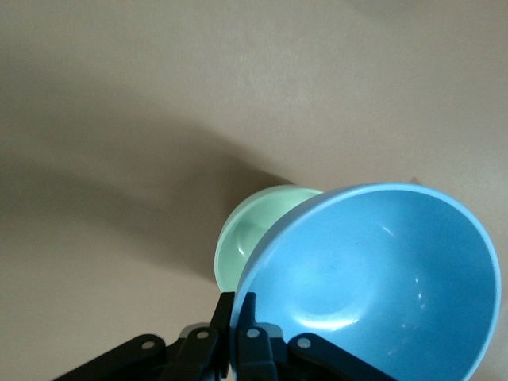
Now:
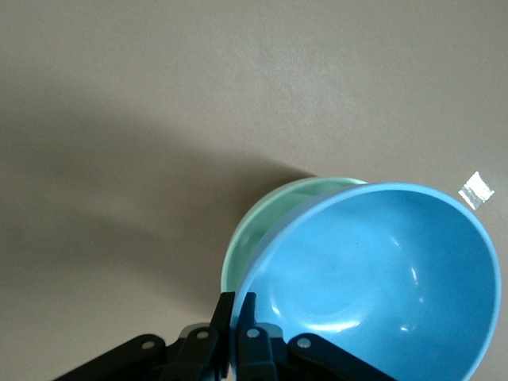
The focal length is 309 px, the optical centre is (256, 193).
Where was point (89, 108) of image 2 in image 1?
[111, 131]
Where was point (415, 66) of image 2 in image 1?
[364, 97]
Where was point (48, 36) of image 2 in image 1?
[81, 79]
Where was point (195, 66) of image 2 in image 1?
[193, 99]
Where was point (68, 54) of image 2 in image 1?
[96, 91]
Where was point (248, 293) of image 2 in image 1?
on the gripper
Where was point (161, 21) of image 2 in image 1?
[167, 65]
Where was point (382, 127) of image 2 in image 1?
[338, 143]
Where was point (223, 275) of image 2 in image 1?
[216, 257]
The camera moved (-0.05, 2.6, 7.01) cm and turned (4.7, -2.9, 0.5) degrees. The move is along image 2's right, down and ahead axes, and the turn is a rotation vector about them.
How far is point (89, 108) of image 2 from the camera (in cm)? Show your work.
Match in image 1: (111, 131)
Lens distortion: small
Corrected for the turn = (111, 131) rotated by (-4.7, 2.9, -0.5) degrees = (131, 159)
Parallax in y = 159 − 108 = 51 px
Pixels from centre = 159 − 193 = -34 px
Depth = (focal length × move down − pixels from centre × move ahead) ÷ parallax = (309 × 2.6 − (-34) × 7.01) ÷ 51 = (803.4 − (-238.34)) ÷ 51 = 1041.74 ÷ 51 = 20.4 cm
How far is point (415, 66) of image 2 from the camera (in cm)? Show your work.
Match in image 1: (364, 97)
Lens distortion: small
Corrected for the turn = (364, 97) rotated by (-4.7, 2.9, -0.5) degrees = (379, 122)
Parallax in y = 122 − 66 = 56 px
Pixels from centre = 122 − 193 = -71 px
Depth = (focal length × move down − pixels from centre × move ahead) ÷ parallax = (309 × 2.6 − (-71) × 7.01) ÷ 56 = (803.4 − (-497.71)) ÷ 56 = 1301.11 ÷ 56 = 23.2 cm
